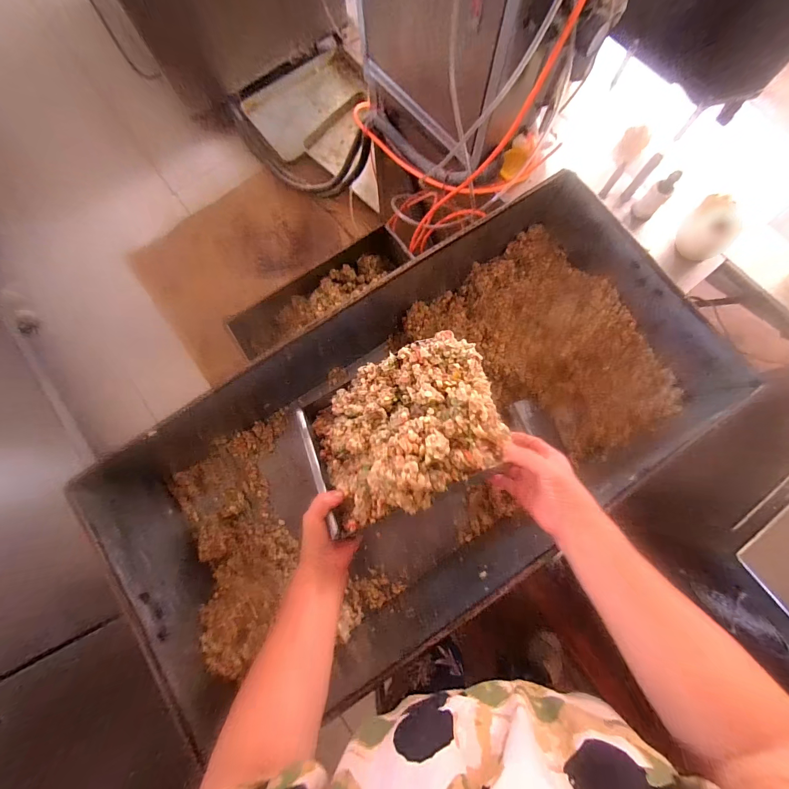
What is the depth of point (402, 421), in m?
0.43
